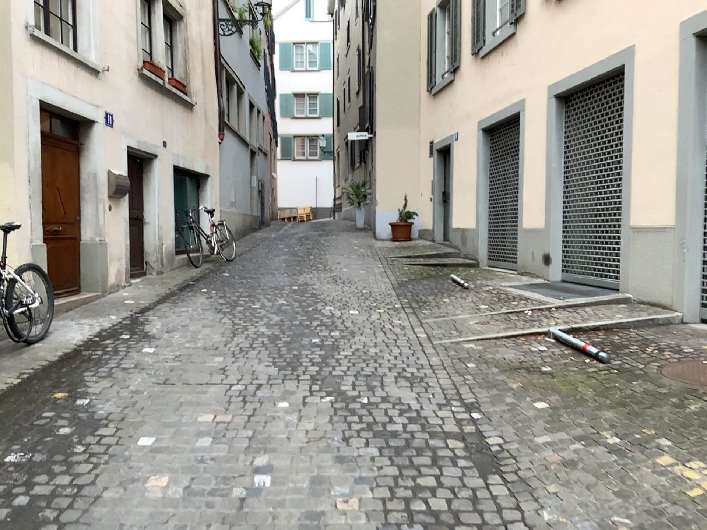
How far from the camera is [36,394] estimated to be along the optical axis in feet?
12.4

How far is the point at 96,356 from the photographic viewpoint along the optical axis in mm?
4695

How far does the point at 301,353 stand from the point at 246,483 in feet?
6.88

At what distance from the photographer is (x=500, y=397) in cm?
381

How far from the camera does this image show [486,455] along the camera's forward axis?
3.04 meters

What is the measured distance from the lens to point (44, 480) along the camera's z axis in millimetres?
2732

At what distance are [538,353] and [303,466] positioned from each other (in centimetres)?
248

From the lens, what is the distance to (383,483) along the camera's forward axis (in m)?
2.78

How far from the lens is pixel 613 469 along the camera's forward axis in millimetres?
2807

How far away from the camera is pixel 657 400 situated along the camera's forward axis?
354 cm

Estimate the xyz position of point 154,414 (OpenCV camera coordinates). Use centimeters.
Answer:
(-115, 88, 351)

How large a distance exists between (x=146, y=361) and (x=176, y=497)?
213 centimetres

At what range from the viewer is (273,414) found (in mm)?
3557

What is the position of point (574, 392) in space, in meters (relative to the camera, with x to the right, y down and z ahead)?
(1.46, 0.81, 3.79)

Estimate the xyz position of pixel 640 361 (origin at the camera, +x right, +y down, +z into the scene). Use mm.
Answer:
(2099, 690, 4230)

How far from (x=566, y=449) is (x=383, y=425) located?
99 cm
